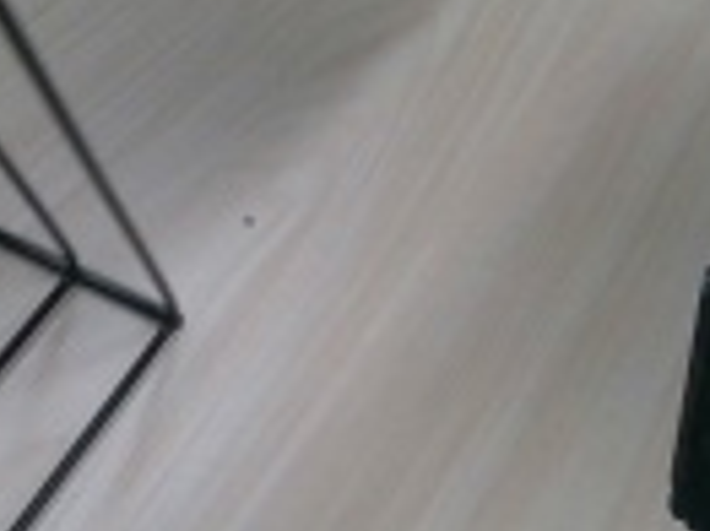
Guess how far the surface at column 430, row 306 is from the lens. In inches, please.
approximately 14.1 inches
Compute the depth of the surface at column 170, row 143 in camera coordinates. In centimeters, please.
approximately 38.6 centimeters
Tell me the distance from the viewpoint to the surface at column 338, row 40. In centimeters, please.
approximately 44.0 centimeters
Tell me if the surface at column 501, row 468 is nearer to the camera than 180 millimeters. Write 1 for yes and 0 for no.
0
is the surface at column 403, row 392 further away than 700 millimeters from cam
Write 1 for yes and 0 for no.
0
